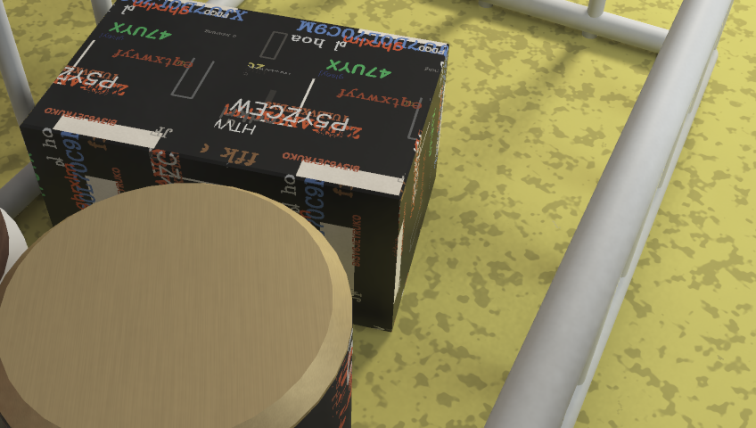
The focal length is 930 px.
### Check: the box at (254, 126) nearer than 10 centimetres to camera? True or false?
False

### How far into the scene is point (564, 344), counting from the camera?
About 15.8 centimetres

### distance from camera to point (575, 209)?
About 36.0 centimetres

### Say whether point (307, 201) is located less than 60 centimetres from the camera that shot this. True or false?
True

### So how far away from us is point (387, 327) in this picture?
About 31.5 centimetres

